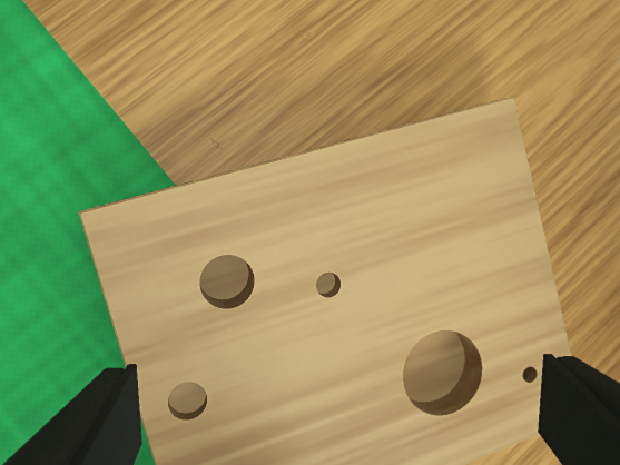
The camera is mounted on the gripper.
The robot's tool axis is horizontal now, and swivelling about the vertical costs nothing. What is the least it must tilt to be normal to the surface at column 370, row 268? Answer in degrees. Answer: Approx. 90°
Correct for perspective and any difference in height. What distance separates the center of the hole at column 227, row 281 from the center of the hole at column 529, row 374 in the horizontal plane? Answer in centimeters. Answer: Approx. 10 cm
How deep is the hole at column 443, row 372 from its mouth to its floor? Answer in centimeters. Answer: Approx. 1 cm
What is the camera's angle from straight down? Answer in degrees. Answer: Approx. 14°
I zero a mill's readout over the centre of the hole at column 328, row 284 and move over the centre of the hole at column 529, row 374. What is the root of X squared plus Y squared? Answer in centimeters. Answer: Approx. 7 cm
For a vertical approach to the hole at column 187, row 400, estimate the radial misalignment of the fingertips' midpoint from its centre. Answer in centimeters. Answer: Approx. 3 cm
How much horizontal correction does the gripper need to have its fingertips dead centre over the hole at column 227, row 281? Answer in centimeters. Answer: Approx. 2 cm
